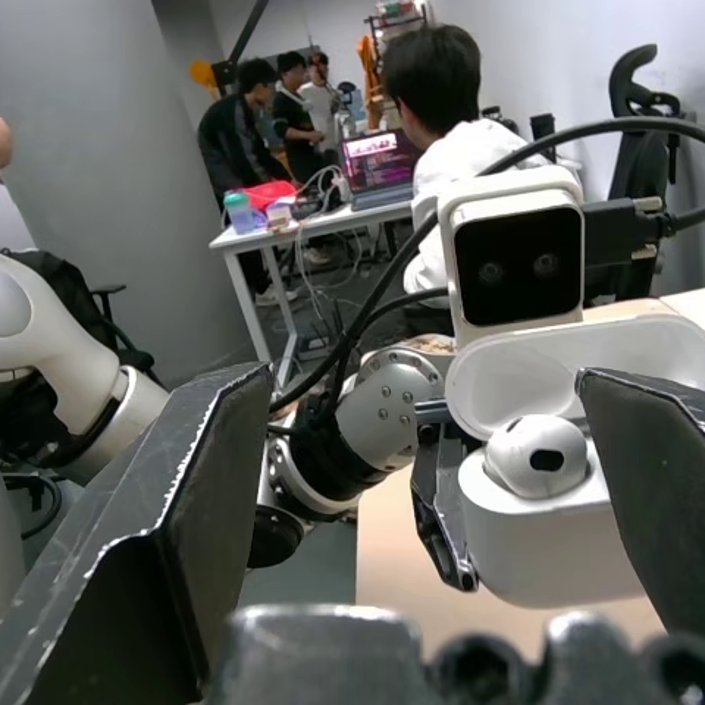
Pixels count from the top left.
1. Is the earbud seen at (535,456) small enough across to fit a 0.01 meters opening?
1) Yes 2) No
2
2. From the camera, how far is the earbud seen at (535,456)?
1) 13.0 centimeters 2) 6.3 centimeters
1
